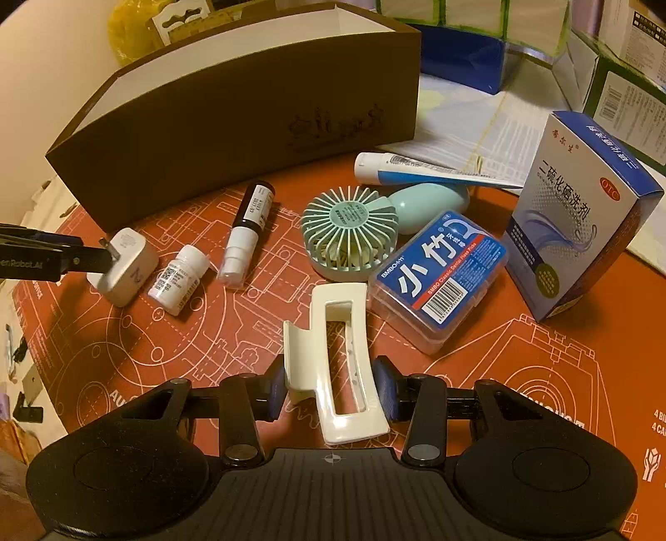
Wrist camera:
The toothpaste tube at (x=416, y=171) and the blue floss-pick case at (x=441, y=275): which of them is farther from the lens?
toothpaste tube

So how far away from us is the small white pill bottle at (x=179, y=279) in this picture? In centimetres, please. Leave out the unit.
19.6

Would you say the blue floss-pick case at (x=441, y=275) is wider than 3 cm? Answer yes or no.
yes

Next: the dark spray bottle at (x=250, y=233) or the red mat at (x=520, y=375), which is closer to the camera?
red mat

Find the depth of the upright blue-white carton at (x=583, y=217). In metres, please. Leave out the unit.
0.114

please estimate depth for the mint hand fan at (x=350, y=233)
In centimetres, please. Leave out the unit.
18.8

